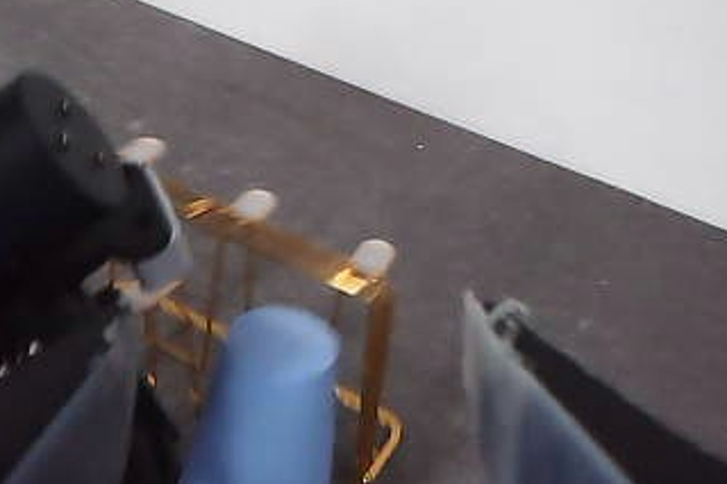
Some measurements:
* **delta to the inverted cup @ (264, 432) (gripper frame):** 2.7 centimeters left, then 24.6 centimeters down, then 30.8 centimeters forward
* **the rack @ (303, 246) depth along approach from fingertips:** 36.6 centimeters
